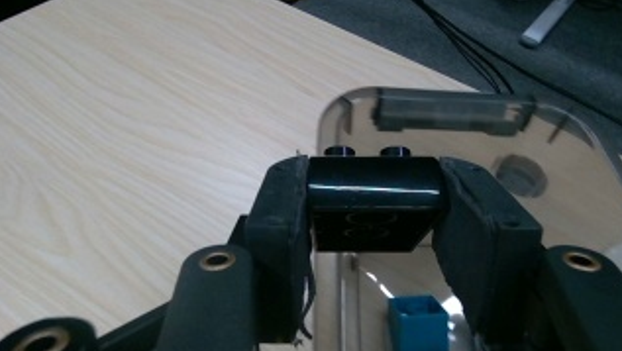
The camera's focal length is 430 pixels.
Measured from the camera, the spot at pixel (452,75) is one hundred forty-three centimetres away.
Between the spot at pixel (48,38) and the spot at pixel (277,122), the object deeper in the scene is the spot at pixel (48,38).
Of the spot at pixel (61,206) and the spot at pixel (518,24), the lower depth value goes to the spot at pixel (61,206).
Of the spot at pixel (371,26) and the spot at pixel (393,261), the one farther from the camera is the spot at pixel (371,26).
